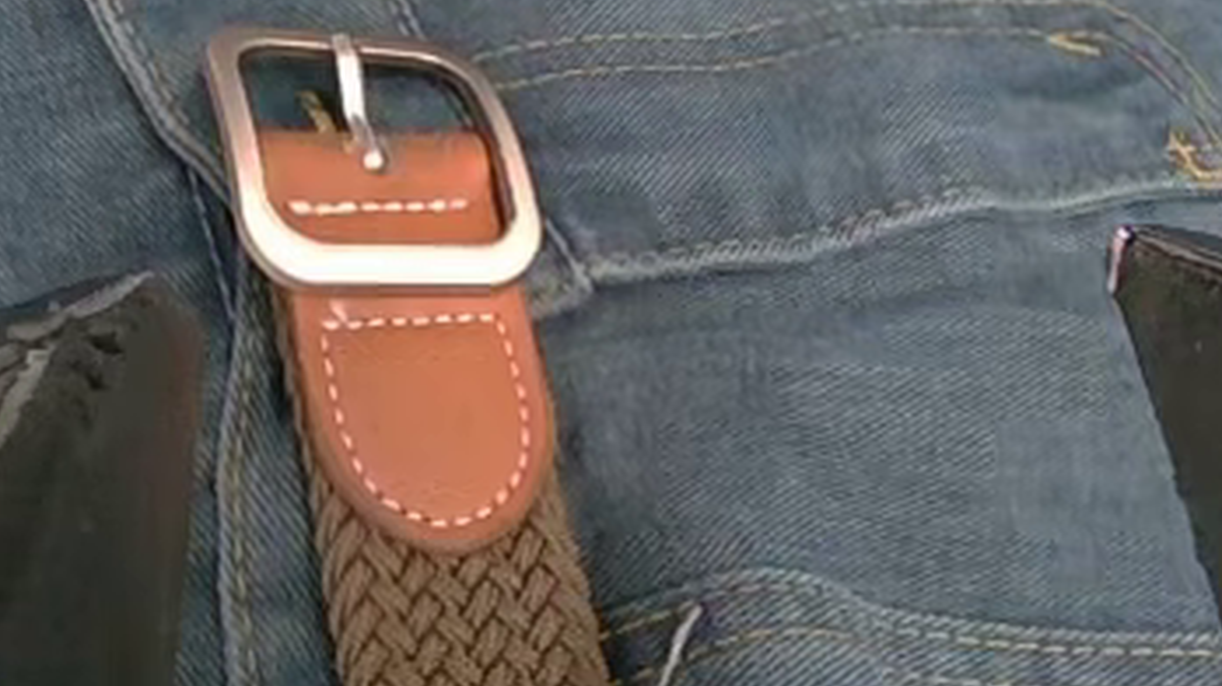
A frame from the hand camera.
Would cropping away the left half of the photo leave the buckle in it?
No.
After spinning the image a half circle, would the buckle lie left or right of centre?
Right.
